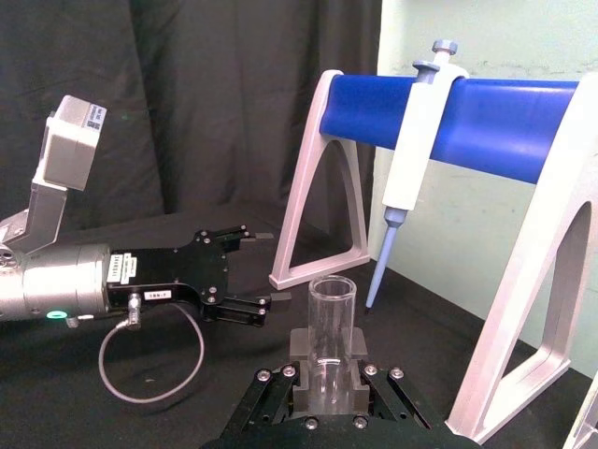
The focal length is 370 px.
(1) Estimate depth: the spot at pixel 74,298. Give it in cm.
Solution: 28.0 cm from the camera.
(2) Point to a tube, then give the depth in cm.
Solution: 330,327, 14.0 cm
